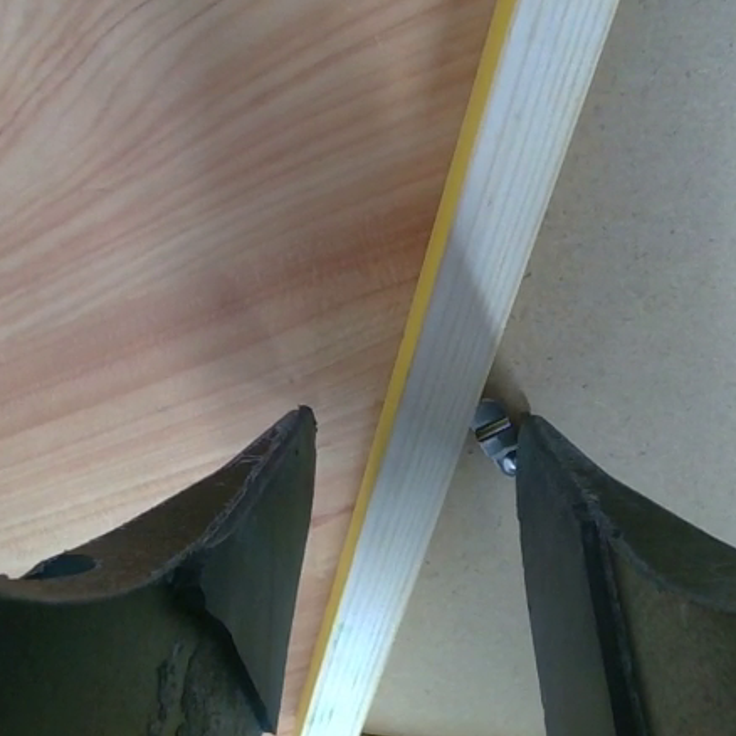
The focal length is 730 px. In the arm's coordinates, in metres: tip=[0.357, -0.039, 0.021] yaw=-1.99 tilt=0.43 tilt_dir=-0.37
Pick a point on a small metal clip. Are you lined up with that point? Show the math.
Small metal clip: at (491, 432)
Spot straight below the gripper: (413, 428)
Gap right in the image: about 0.016 m
Gap up in the image: about -0.005 m
Image right, in the arm's axes = (cos(yaw), sin(yaw)) = (cos(-1.99), sin(-1.99)) = (-0.407, -0.913)
Image up, in the arm's axes = (-sin(yaw), cos(yaw)) = (0.913, -0.407)
Move = gap right * image right + gap up * image up = 0.016 * (-0.407, -0.913) + (-0.005) * (0.913, -0.407) = (-0.011, -0.013) m
Target = tip + move = (0.357, -0.039) + (-0.011, -0.013) = (0.346, -0.052) m
Distance to move = sqrt((-0.011)^2 + (-0.013)^2) = 0.017 m
Lined up (within 0.02 m)? 0.017 < 0.02, so yes
